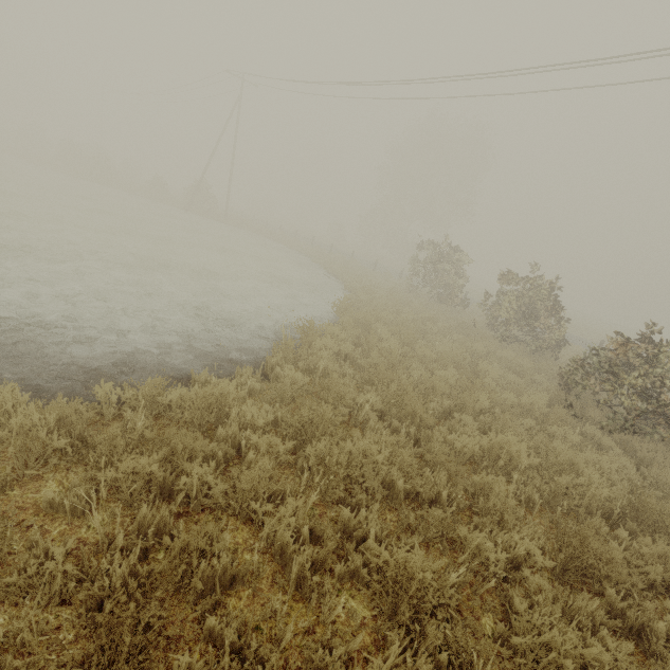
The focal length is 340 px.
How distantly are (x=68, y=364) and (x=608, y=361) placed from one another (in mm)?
11021

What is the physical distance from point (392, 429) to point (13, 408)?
4739 mm

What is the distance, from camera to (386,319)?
1106 centimetres

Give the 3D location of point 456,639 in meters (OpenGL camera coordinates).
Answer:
(0.89, -2.22, -2.48)

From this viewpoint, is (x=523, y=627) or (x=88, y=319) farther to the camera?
(x=88, y=319)

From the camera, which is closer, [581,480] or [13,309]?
[581,480]

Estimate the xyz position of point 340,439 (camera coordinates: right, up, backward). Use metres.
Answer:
(0.07, -1.33, -4.32)

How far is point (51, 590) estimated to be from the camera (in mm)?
2288

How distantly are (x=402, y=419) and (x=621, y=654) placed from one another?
3.33 meters

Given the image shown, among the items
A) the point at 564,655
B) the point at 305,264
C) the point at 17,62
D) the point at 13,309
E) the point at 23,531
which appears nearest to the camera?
the point at 564,655

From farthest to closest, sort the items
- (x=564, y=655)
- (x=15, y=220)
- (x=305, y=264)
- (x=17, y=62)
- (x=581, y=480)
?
(x=17, y=62) > (x=305, y=264) > (x=15, y=220) > (x=581, y=480) > (x=564, y=655)

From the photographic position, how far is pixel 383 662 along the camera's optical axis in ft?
7.62

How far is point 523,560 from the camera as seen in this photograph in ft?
11.6

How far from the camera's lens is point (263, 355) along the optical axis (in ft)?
23.2

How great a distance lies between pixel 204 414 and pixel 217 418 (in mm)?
434

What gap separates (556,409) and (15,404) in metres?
9.02

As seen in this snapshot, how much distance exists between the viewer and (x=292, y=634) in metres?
2.50

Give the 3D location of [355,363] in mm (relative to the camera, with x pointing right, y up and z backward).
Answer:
(460, -648, -7721)

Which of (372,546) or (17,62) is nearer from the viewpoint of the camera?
(372,546)

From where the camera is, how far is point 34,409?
9.90 ft

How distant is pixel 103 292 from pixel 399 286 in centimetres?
1550

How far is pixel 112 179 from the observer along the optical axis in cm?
3393

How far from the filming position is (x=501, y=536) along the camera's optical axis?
11.7 feet
